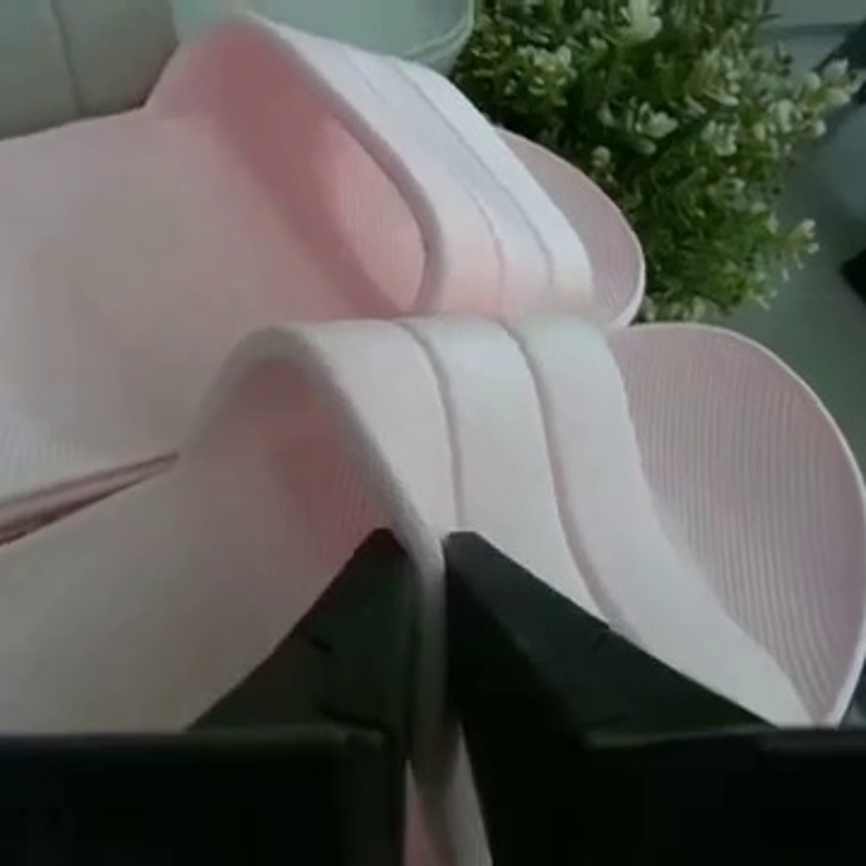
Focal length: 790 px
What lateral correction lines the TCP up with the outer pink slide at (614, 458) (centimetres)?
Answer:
Probably 3.2 cm right.
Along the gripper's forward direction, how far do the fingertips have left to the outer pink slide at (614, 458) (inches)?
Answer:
Approx. 1.1 in.
